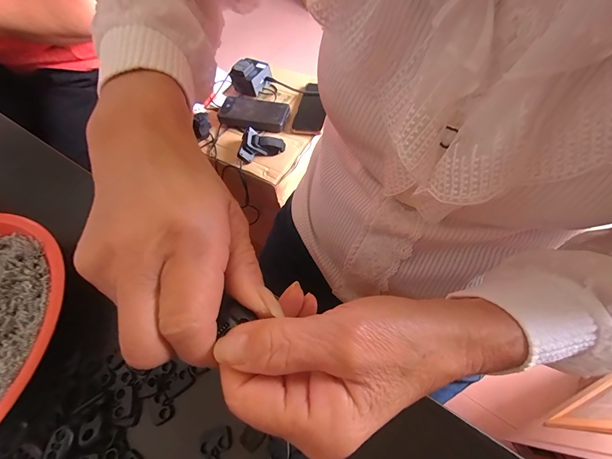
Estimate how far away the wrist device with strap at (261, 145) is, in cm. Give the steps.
Edges: (242, 136), (283, 151)
Actual span ≈ 9.2 cm
Span in the image = √((283 - 242)² + (151 - 136)²) = 44 px
Focal length ≈ 300 px
Distance from the camera = focal length · actual span / span in the image = 300 · 9.2 / 44 = 62.7 cm
